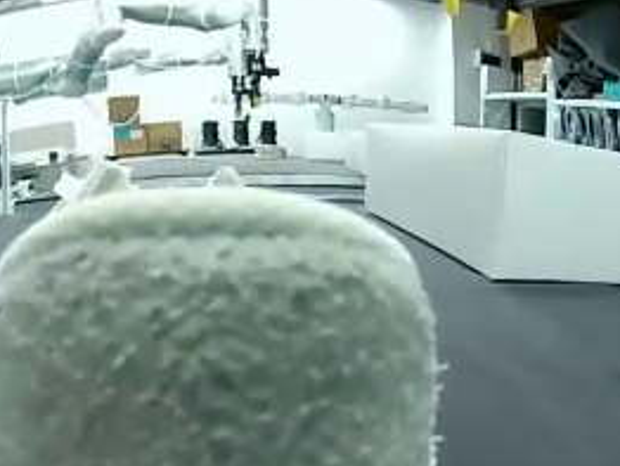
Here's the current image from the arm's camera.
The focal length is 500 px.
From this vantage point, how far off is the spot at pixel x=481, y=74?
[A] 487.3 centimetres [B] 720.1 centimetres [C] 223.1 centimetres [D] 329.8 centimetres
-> A
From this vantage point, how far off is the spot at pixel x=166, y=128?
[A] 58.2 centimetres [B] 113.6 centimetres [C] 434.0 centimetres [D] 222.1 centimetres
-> C
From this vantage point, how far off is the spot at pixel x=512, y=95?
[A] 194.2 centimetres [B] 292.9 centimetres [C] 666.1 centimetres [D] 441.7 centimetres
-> D
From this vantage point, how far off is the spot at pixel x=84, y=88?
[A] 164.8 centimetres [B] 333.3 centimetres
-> A
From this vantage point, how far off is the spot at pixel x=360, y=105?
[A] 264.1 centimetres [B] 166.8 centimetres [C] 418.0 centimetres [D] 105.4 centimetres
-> C
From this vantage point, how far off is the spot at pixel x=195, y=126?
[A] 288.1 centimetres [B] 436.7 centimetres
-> B
